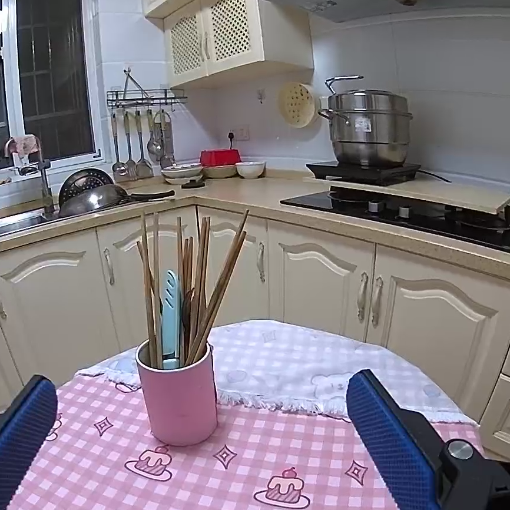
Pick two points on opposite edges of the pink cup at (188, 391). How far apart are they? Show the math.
Physical span: about 7.7 cm
Edge pixels: (144, 395), (215, 389)
Span in pixels = sqrt((215 - 144)^2 + (395 - 389)^2) = 71 px
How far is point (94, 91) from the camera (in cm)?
169.3
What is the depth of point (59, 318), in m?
1.260
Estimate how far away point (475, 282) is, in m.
0.633
